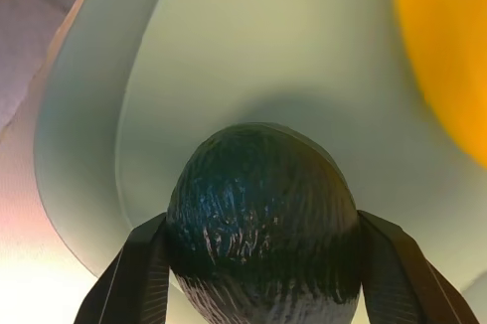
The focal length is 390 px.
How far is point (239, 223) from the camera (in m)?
0.100
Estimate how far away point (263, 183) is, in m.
0.100
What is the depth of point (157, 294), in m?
0.101
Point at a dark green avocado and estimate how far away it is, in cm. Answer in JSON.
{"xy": [262, 224], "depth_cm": 9.9}
